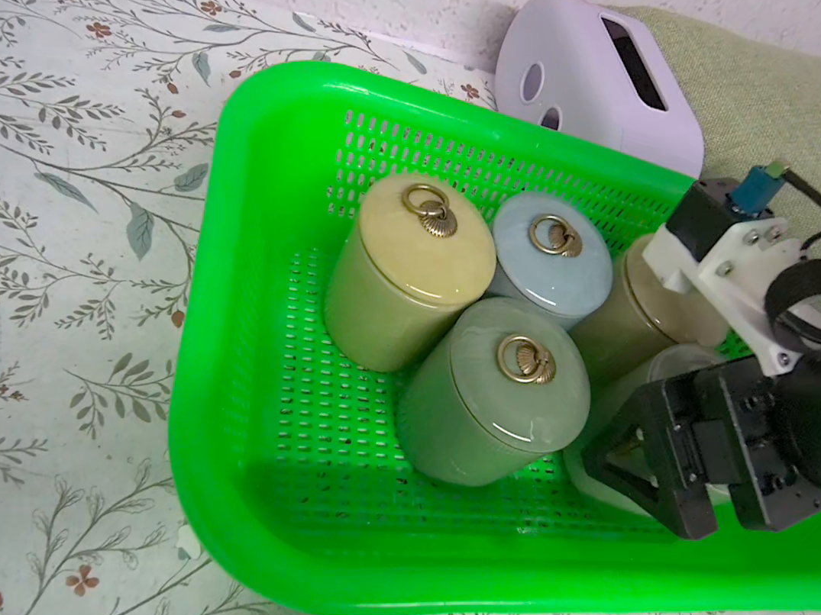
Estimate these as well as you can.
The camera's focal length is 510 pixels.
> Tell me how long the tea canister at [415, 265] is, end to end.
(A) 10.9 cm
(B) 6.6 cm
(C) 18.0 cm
A
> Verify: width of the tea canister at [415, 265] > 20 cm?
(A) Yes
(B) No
B
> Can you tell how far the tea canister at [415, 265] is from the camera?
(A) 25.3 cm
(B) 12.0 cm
A
